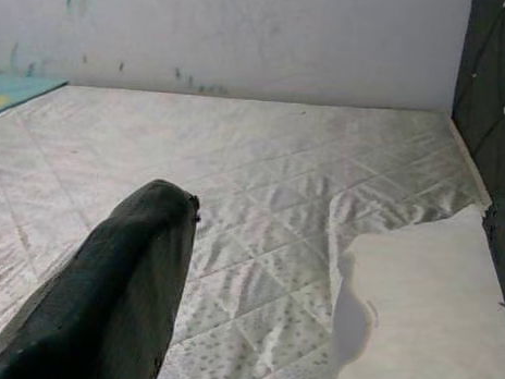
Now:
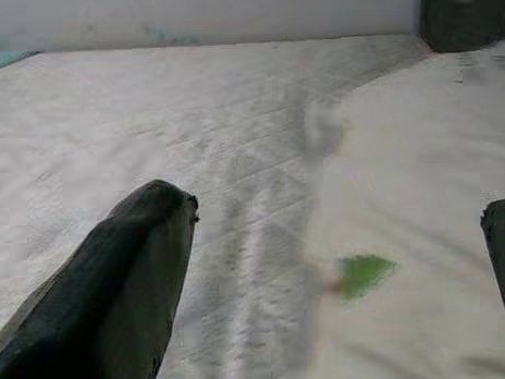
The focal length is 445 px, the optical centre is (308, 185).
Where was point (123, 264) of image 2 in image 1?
on the gripper
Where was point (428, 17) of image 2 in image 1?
[465, 107]
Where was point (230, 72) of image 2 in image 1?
[255, 142]
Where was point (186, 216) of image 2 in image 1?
on the gripper
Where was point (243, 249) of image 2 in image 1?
out of view
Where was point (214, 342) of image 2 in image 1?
out of view
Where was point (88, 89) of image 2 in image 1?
[109, 145]
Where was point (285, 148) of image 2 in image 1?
[302, 267]
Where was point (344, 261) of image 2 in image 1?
out of view
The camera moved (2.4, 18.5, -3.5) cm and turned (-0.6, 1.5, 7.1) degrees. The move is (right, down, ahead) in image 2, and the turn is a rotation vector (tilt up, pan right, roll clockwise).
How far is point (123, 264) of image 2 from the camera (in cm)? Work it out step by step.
Match in image 1: it moves with the camera, so can't triangulate
Estimated depth ≈ 6.6 cm
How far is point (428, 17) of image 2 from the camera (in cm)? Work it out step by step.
Match in image 1: (465, 107)
Lens distortion: small
With the camera's turn undone = (465, 107) rotated by (0.6, -1.5, -7.1) degrees = (441, 85)
Disparity in y = 85 - 17 = 68 px
Pixels from centre = 85 - 185 = -100 px
Depth = (focal length · move down - pixels from centre · move ahead) / disparity = (445 · 18.5 - (-100) · (-3.5)) / 68 = (8232.5 - 350) / 68 = 7882.5 / 68 = 115.9 cm
